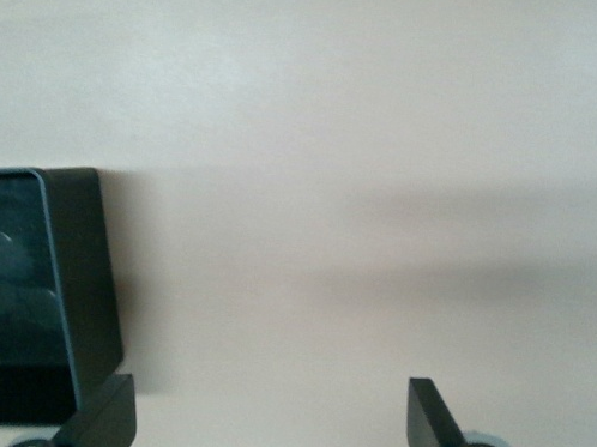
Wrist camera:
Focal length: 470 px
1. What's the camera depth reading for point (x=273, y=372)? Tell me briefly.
Maybe 0.504 meters.
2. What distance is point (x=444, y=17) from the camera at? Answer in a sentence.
The depth is 0.410 meters.
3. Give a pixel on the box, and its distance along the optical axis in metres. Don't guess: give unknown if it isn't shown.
(x=78, y=290), 0.426 meters
